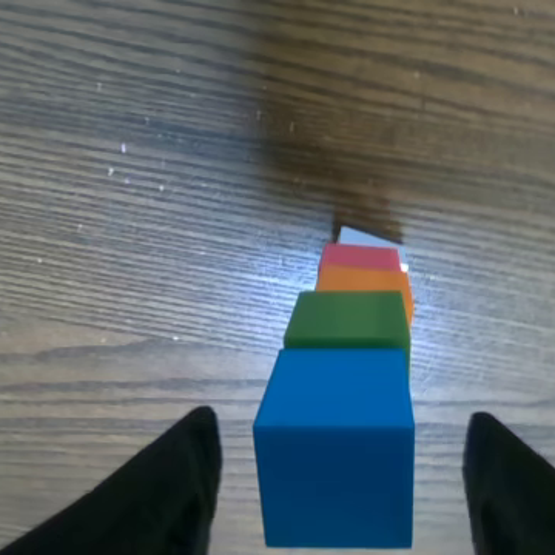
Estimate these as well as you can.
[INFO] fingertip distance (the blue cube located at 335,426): 2.3 cm
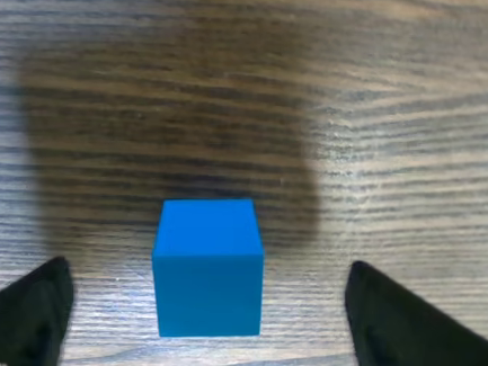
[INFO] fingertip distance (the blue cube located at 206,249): 1.9 cm
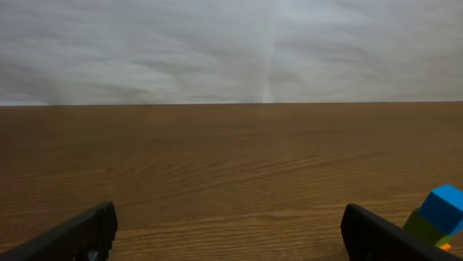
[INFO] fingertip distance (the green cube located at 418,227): 23.0 cm
